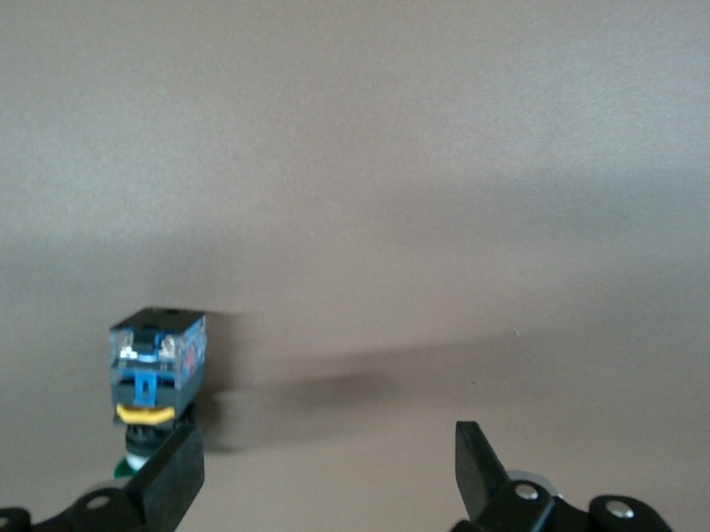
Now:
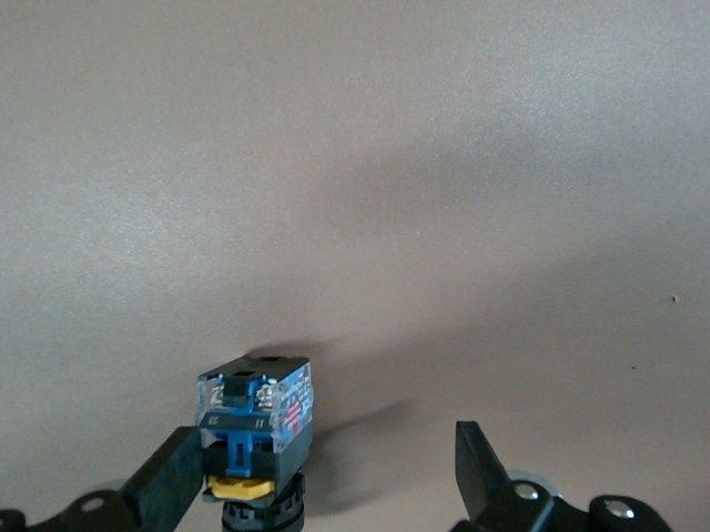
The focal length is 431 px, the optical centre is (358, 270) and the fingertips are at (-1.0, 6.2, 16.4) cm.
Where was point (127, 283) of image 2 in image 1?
[61, 225]
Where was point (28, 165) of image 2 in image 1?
out of view
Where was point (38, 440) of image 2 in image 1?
out of view
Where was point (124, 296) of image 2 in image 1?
[57, 236]
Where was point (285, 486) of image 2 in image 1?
[182, 412]
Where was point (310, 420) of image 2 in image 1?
[203, 362]
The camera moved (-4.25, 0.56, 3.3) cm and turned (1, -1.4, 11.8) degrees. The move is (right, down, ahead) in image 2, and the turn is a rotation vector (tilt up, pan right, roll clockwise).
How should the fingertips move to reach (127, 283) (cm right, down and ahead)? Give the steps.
In image 1: (61, 225)
Lens distortion: small
With the camera's turn undone = (61, 225) rotated by (-1, 1.4, -11.8) degrees = (74, 293)
Disparity in x = 74 − 127 = -53 px
Pixels from centre = 74 − 358 = -284 px
Depth = (focal length × move right − pixels from centre × move ahead) ÷ disparity = (431 × (-4.25) − (-284) × 3.3) ÷ (-53) = (-1831.75 − (-937.2)) ÷ (-53) = -894.55 ÷ (-53) = 16.9 cm
Right of the camera = (x − centre x) × depth ÷ focal length = (127 − 358) × 16.9 ÷ 431 = -9.1 cm
Down from the camera = (y − centre y) × depth ÷ focal length = (283 − 270) × 16.9 ÷ 431 = 0.5 cm
From the fingertips = (right, down, depth) − fingertips = (-9.1, 0.5, 16.9) − (-1.0, 6.2, 16.4) = (-8.1, -5.7, 0.5) cm
Between the fingers? no
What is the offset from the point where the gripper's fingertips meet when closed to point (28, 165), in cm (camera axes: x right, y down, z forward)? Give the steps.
In image 1: out of view, so can't triangulate
Depth ≈ 15.9 cm
Right of the camera = (x − centre x) × depth ÷ focal length = (28 − 358) × 15.9 ÷ 431 = -12.2 cm
Down from the camera = (y − centre y) × depth ÷ focal length = (165 − 270) × 15.9 ÷ 431 = -3.9 cm
From the fingertips = (right, down, depth) − fingertips = (-12.2, -3.9, 15.9) − (-1.0, 6.2, 16.4) = (-11.2, -10.1, -0.5) cm
Between the fingers? no
